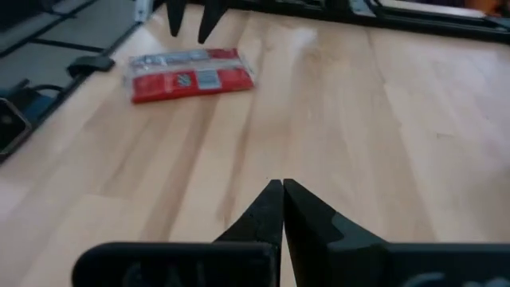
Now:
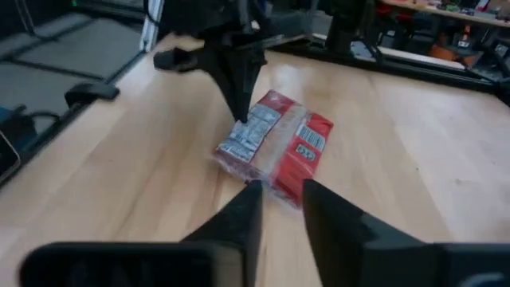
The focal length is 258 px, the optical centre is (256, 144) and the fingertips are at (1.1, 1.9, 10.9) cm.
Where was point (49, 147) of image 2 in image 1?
[54, 115]
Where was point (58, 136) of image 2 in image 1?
[61, 106]
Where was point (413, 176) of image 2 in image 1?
[393, 133]
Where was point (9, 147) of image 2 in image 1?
[16, 116]
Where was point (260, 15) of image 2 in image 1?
out of view
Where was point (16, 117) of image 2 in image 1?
[22, 90]
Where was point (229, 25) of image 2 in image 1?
out of view
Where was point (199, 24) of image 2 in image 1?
out of view
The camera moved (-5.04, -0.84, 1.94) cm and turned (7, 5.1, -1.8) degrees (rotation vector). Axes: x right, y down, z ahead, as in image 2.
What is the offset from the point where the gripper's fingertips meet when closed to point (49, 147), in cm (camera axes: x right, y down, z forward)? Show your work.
In image 1: (54, 115)
Lens distortion: small
Corrected for the turn = (54, 115) rotated by (-7, -5.1, 1.8) degrees = (17, 138)
Parallax in x = 17 − 49 = -32 px
Pixels from centre = 17 − 256 = -239 px
Depth = (focal length × move right − pixels from centre × move ahead) / parallax = (258 × (-5.04) − (-239) × 1.94) / (-32) = (-1300.32 − (-463.66)) / (-32) = -836.66 / (-32) = 26.1 cm
Right of the camera ≈ -21.2 cm
Down from the camera ≈ 0.3 cm
From the fingertips = (right, down, depth) − fingertips = (-21.2, 0.3, 26.1) − (1.1, 1.9, 10.9) = (-22.3, -1.6, 15.2) cm
Between the fingers? no
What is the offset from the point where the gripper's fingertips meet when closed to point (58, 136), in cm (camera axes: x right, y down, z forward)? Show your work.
In image 1: (61, 106)
Lens distortion: small
Corrected for the turn = (61, 106) rotated by (-7, -5.1, 1.8) degrees = (26, 129)
Parallax in x = 26 − 58 = -32 px
Pixels from centre = 26 − 256 = -230 px
Depth = (focal length × move right − pixels from centre × move ahead) / parallax = (258 × (-5.04) − (-230) × 1.94) / (-32) = (-1300.32 − (-446.2)) / (-32) = -854.12 / (-32) = 26.7 cm
Right of the camera ≈ -20.7 cm
Down from the camera ≈ -0.9 cm
From the fingertips = (right, down, depth) − fingertips = (-20.7, -0.9, 26.7) − (1.1, 1.9, 10.9) = (-21.8, -2.8, 15.8) cm
Between the fingers? no
